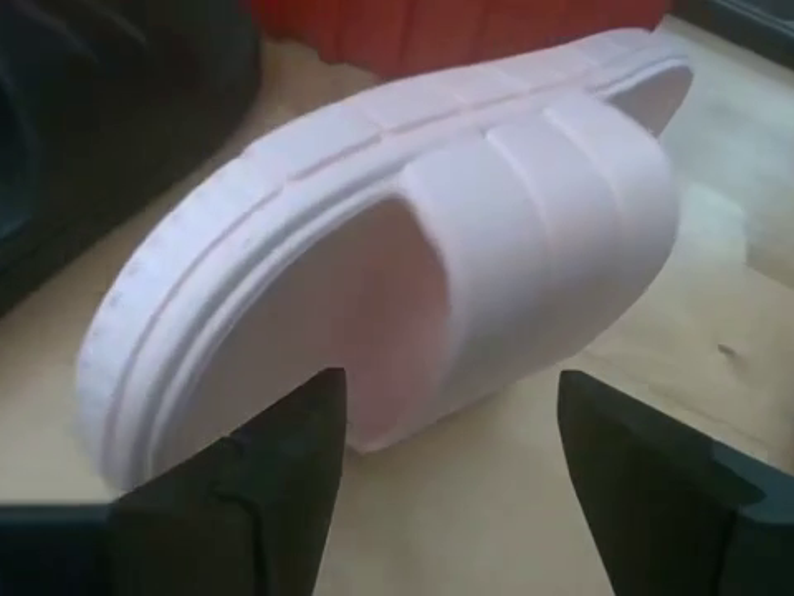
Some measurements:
In this frame, does nudging the black slide near 63,101 right put more distance between it and the gripper?
a: Yes b: No
Answer: b
The location of the black slide near 63,101: how do I move the pink slide near 430,234 there, using the camera's left/right, up/down and forward/back?
a: 108mm right, 47mm up, 61mm forward b: 108mm right, 47mm down, 61mm forward c: 108mm left, 47mm down, 61mm forward d: 108mm left, 47mm up, 61mm forward
Answer: d
